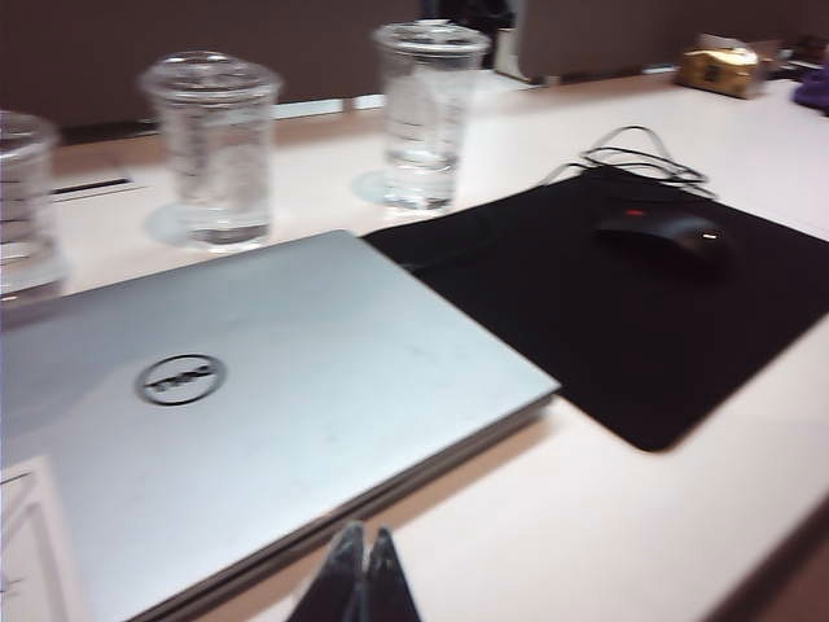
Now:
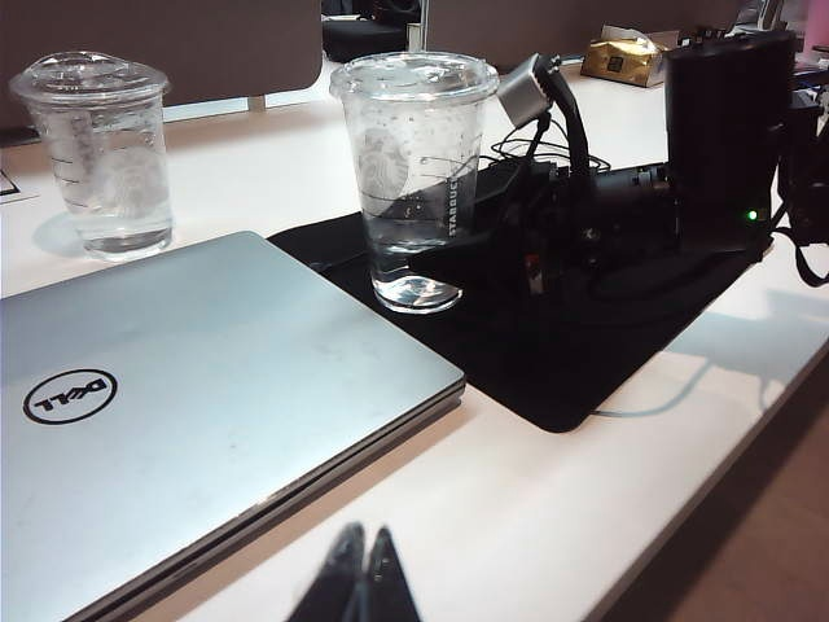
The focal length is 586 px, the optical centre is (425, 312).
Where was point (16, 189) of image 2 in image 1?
[125, 179]
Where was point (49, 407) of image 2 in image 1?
[160, 389]
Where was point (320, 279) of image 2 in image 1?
[412, 279]
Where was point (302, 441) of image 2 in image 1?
[396, 439]
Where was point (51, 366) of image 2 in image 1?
[162, 349]
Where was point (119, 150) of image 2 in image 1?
[232, 147]
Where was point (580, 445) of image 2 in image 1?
[672, 465]
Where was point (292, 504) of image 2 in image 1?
[384, 501]
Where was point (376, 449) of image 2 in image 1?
[466, 453]
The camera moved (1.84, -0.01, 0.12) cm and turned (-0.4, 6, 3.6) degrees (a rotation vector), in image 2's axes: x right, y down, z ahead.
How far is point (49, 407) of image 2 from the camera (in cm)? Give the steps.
Match in image 1: (160, 389)
Lens distortion: small
Without the rotation = (160, 389) rotated by (0.4, -6, -3.6) degrees = (88, 408)
Shift in x = 88 - 49 = 39 px
Pixels from centre = 88 - 425 = -337 px
Depth = (focal length × move right - pixels from centre × move ahead) / shift = (586 × 1.84 - (-337) × 0.12) / 39 = (1078.24 - (-40.44)) / 39 = 1118.68 / 39 = 28.7 cm
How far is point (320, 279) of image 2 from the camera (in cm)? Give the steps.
Match in image 1: (412, 279)
Lens distortion: small
Without the rotation = (412, 279) rotated by (0.4, -6, -3.6) degrees = (348, 277)
Shift in x = 348 - 320 = 28 px
Pixels from centre = 348 - 425 = -77 px
Depth = (focal length × move right - pixels from centre × move ahead) / shift = (586 × 1.84 - (-77) × 0.12) / 28 = (1078.24 - (-9.24)) / 28 = 1087.48 / 28 = 38.8 cm
